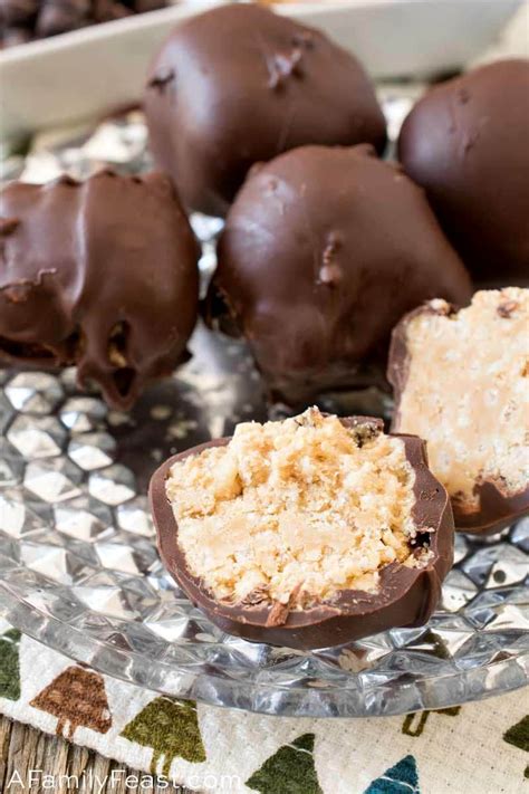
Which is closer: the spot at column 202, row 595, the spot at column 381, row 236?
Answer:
The spot at column 202, row 595.
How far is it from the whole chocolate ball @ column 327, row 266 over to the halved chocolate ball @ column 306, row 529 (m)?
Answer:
0.043 meters.
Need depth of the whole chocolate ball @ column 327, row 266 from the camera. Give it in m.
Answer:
0.208 meters.
